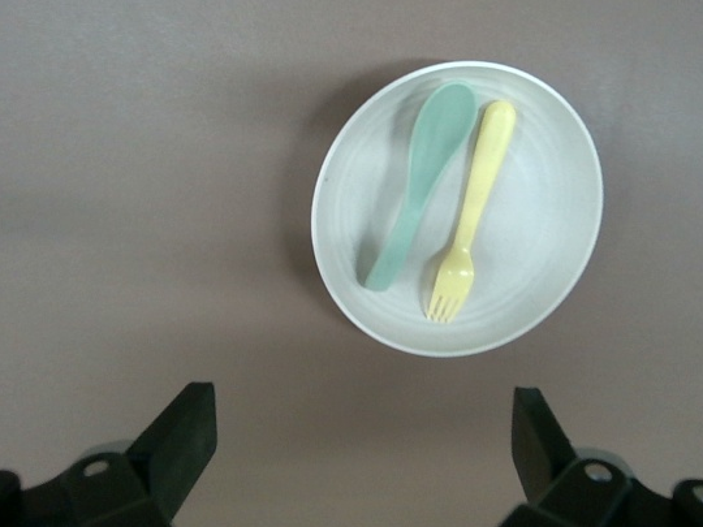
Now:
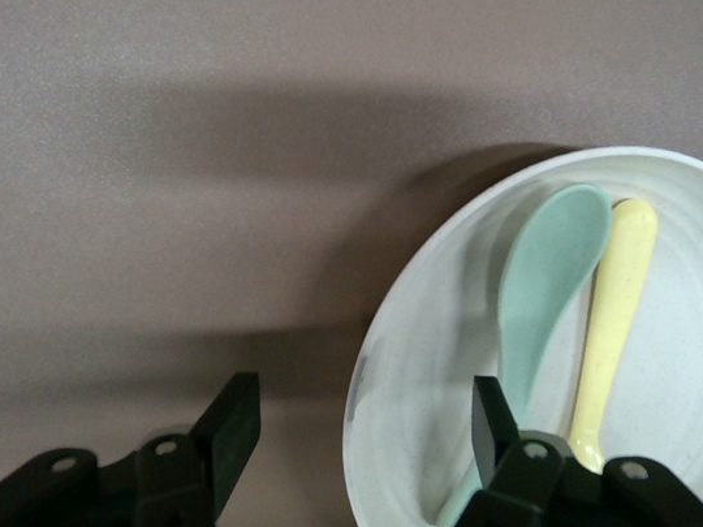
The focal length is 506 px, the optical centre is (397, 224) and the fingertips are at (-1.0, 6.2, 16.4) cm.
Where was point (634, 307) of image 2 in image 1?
[496, 169]
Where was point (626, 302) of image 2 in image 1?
[491, 164]
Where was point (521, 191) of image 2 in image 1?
[427, 86]
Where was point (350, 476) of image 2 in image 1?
[315, 238]
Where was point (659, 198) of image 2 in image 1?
[519, 103]
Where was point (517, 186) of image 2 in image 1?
[424, 80]
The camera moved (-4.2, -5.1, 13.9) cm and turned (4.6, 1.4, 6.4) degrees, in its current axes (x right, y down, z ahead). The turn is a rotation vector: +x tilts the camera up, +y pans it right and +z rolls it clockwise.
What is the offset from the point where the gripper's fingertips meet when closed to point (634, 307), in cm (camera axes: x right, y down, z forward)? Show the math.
Match in image 1: (496, 169)
Lens distortion: small
With the camera's turn undone = (496, 169) rotated by (-4.6, -1.4, -6.4) degrees = (478, 200)
Disparity in x = 478 − 634 = -156 px
Pixels from centre = 478 − 397 = 81 px
Depth = (focal length × move right − pixels from centre × move ahead) ÷ disparity = (506 × (-4.2) − 81 × 13.9) ÷ (-156) = (-2125.2 − 1125.9) ÷ (-156) = -3251.1 ÷ (-156) = 20.8 cm
Right of the camera = (x − centre x) × depth ÷ focal length = (634 − 397) × 20.8 ÷ 506 = 9.7 cm
Down from the camera = (y − centre y) × depth ÷ focal length = (307 − 224) × 20.8 ÷ 506 = 3.4 cm
Offset = (right, down, depth) − fingertips = (9.7, 3.4, 20.8) − (-1.0, 6.2, 16.4) = (10.7, -2.8, 4.4) cm
Would the fingertips close on that exact spot? no
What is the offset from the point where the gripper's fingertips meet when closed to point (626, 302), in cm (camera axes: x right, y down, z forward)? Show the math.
Match in image 1: (491, 164)
Lens distortion: small
With the camera's turn undone = (491, 164) rotated by (-4.6, -1.4, -6.4) degrees = (473, 196)
Disparity in x = 473 − 626 = -153 px
Pixels from centre = 473 − 397 = 76 px
Depth = (focal length × move right − pixels from centre × move ahead) ÷ disparity = (506 × (-4.2) − 76 × 13.9) ÷ (-153) = (-2125.2 − 1056.4) ÷ (-153) = -3181.6 ÷ (-153) = 20.8 cm
Right of the camera = (x − centre x) × depth ÷ focal length = (626 − 397) × 20.8 ÷ 506 = 9.4 cm
Down from the camera = (y − centre y) × depth ÷ focal length = (302 − 224) × 20.8 ÷ 506 = 3.2 cm
Offset = (right, down, depth) − fingertips = (9.4, 3.2, 20.8) − (-1.0, 6.2, 16.4) = (10.4, -3.0, 4.4) cm
Would the fingertips close on that exact spot? no
